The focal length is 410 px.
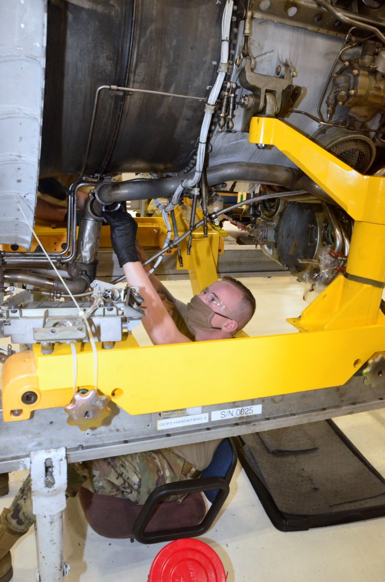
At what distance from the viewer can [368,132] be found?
151 centimetres

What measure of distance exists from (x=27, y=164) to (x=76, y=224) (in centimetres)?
54

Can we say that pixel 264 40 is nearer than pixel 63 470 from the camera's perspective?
No

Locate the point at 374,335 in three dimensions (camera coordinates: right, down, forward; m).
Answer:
(0.60, 0.15, 1.36)

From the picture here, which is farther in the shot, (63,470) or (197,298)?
(197,298)

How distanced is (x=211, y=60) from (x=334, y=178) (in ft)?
1.69

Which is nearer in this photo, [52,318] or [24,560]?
[52,318]

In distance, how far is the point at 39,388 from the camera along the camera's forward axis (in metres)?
1.01

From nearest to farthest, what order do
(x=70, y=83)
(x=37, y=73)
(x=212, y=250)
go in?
(x=37, y=73) < (x=70, y=83) < (x=212, y=250)

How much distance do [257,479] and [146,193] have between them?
1.35 m

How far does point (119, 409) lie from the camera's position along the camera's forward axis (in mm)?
1136

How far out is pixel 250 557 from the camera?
5.05 ft

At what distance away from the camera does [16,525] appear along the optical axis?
131 centimetres

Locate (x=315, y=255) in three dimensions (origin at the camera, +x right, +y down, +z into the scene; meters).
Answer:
(0.55, -0.16, 1.83)

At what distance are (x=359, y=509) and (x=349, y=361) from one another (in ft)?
2.59

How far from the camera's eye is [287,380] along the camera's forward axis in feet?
4.14

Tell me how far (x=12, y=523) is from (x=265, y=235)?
1676mm

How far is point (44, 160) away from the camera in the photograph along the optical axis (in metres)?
1.34

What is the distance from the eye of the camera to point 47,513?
105 centimetres

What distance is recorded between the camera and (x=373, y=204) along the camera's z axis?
125 centimetres

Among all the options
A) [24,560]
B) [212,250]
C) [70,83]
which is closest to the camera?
[70,83]

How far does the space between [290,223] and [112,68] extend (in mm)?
1113

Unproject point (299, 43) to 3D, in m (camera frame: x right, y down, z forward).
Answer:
(0.34, -0.78, 1.30)
